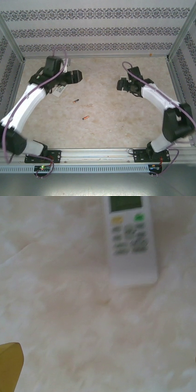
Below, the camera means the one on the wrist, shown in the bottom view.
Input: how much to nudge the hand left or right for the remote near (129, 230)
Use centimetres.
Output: I'd say 2.4 cm right.
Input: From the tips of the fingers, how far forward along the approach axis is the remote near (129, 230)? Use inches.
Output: The remote near (129, 230) is 5.7 in ahead.
